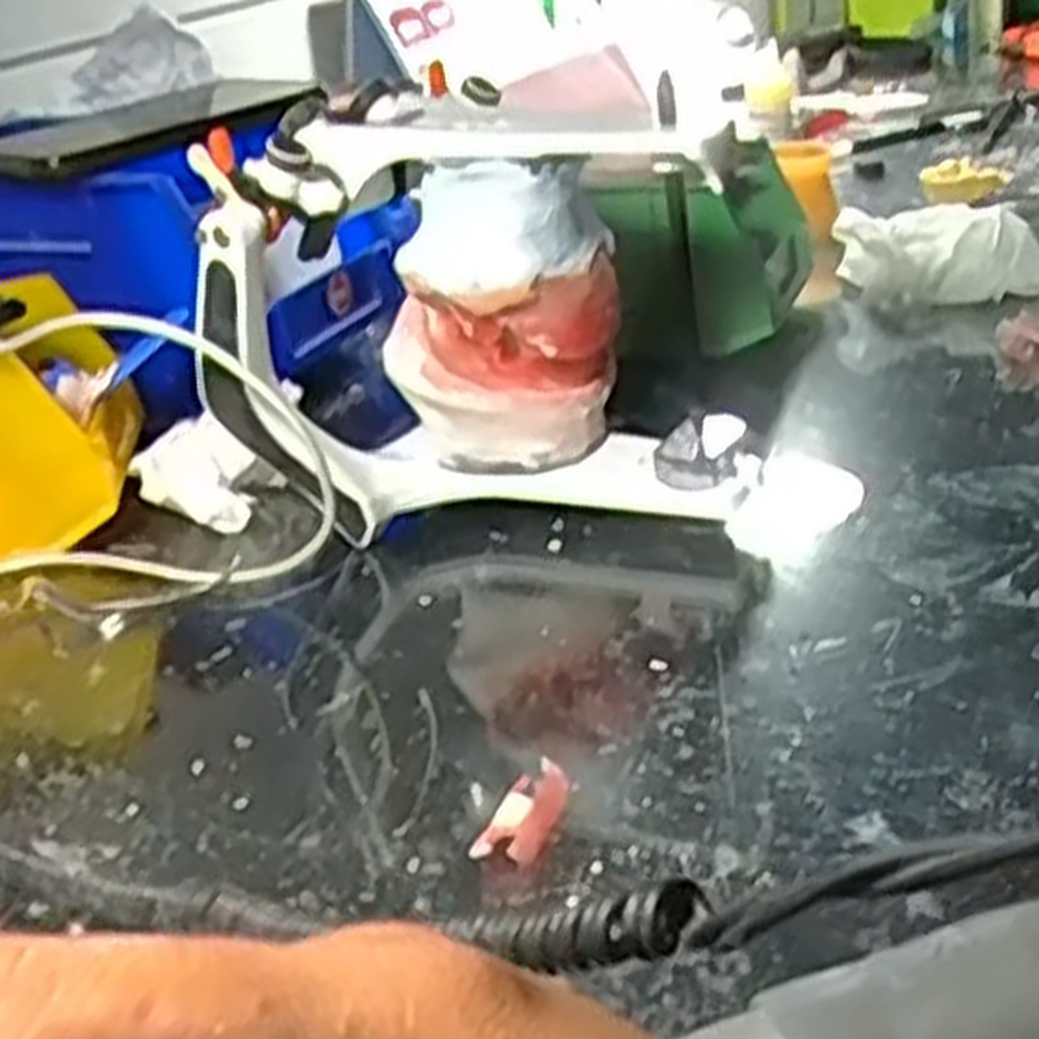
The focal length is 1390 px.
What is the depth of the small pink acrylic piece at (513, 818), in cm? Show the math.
Edge pixels: (546, 757), (475, 859)
Real size ≈ 3.3 cm
Size in the image = √((546 − 475)² + (859 − 757)²) = 124 px
Depth = focal length × real size ÷ size in the image = 1390 × 3.3 ÷ 124 = 37.0 cm
